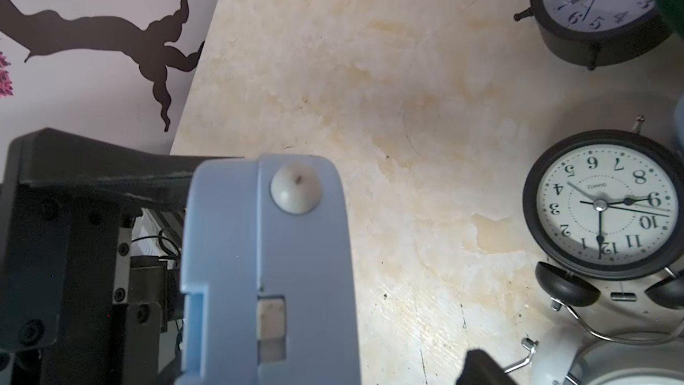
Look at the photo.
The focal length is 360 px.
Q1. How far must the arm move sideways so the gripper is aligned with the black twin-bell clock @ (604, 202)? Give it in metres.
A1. It comes to 0.164 metres to the right.

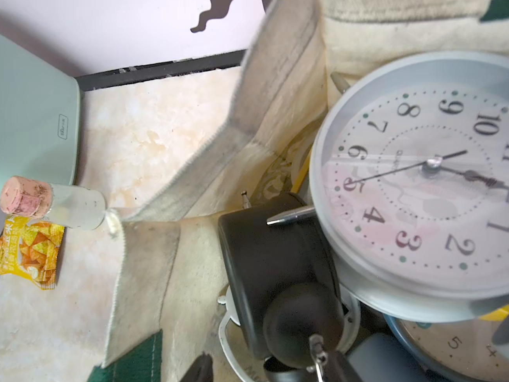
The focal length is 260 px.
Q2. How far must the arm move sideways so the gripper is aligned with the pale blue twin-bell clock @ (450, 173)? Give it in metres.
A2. It comes to 0.074 metres to the right.

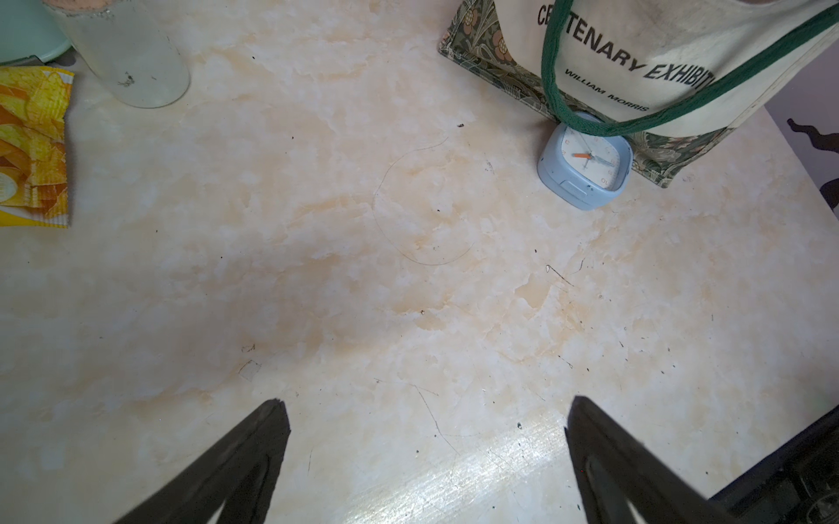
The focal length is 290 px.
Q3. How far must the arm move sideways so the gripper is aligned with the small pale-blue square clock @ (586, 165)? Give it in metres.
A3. It comes to 0.182 metres to the right.

